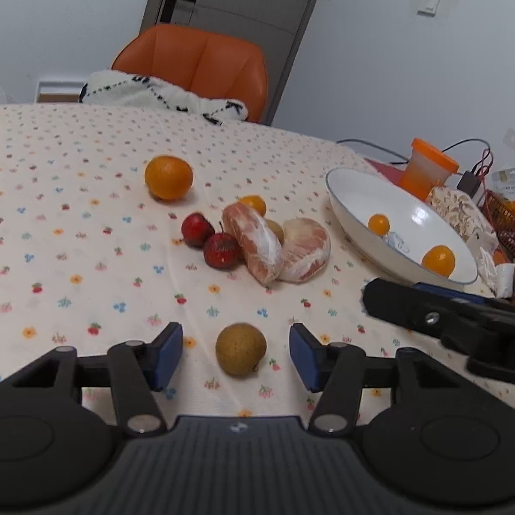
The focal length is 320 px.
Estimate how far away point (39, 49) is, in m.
1.100
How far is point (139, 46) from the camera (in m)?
0.766
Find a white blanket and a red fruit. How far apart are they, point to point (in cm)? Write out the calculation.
White blanket: pixel (108, 87), depth ≈ 71.5 cm
Red fruit: pixel (196, 229), depth ≈ 22.2 cm
Gap in the image plane ≈ 53.2 cm
Depth gap = 71.5 − 22.2 = 49.3 cm
Distance = √(gap in the image plane² + depth gap²) = √(53.2² + 49.3²) = 72.5 cm
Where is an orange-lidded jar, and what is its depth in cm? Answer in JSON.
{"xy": [429, 167], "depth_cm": 47.4}
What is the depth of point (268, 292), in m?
0.218
